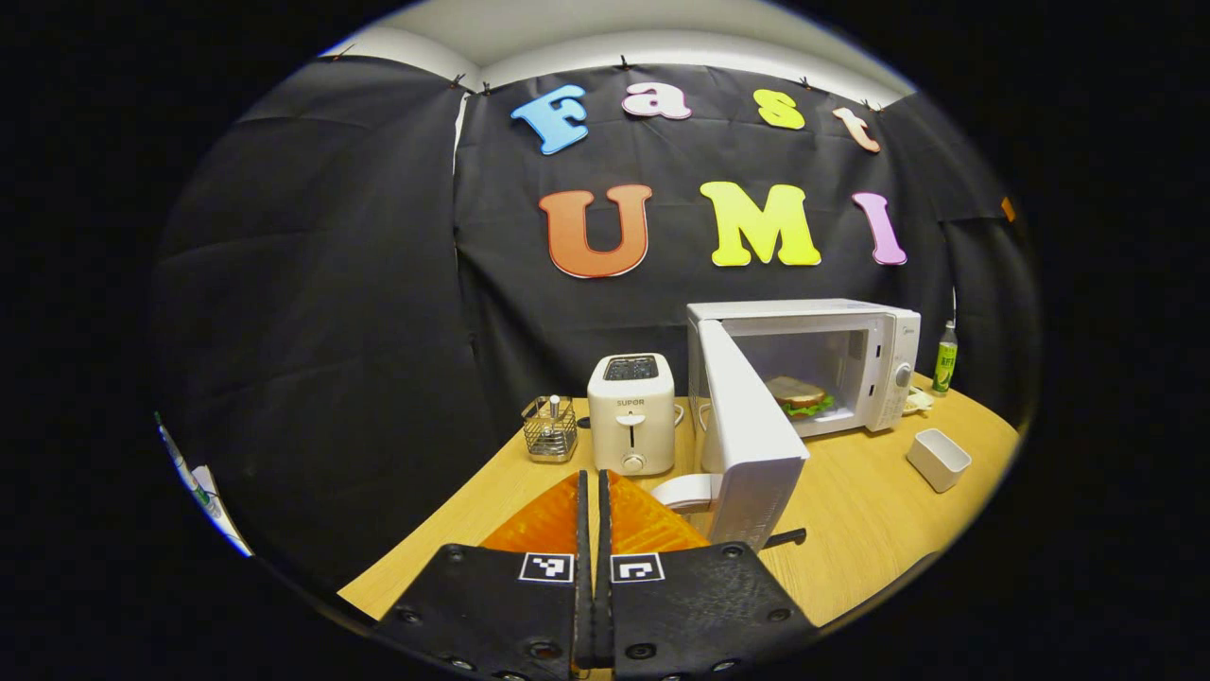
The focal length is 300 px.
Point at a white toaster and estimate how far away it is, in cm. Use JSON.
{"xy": [631, 422], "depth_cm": 36.6}
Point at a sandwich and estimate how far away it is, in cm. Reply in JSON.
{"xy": [804, 398], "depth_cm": 38.8}
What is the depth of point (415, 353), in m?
0.638
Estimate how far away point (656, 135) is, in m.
0.682
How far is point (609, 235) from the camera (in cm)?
74.6
